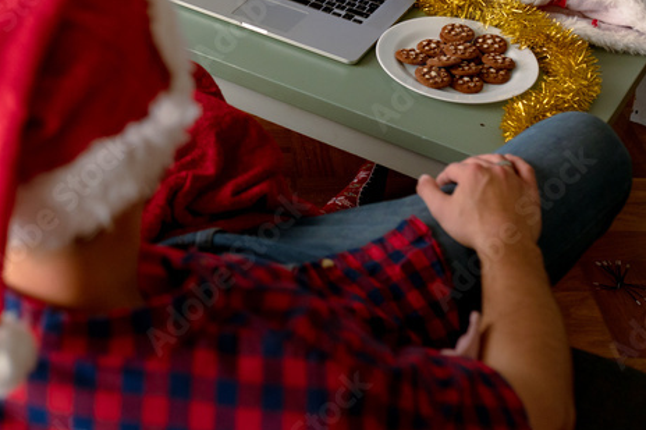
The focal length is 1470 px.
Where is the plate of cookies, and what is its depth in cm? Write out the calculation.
Location: (455, 60)
Edges: (376, 45), (538, 75)
Apparent size = sqrt((538 - 376)^2 + (75 - 45)^2) = 165 px
Actual size: about 23.8 cm
Depth = focal length * actual size / apparent size = 1470 * 23.8 / 165 = 212.0 cm
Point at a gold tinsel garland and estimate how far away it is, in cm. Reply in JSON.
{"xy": [536, 36], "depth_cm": 214.2}
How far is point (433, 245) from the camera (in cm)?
173.4
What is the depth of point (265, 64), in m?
2.168
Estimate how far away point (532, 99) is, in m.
2.036
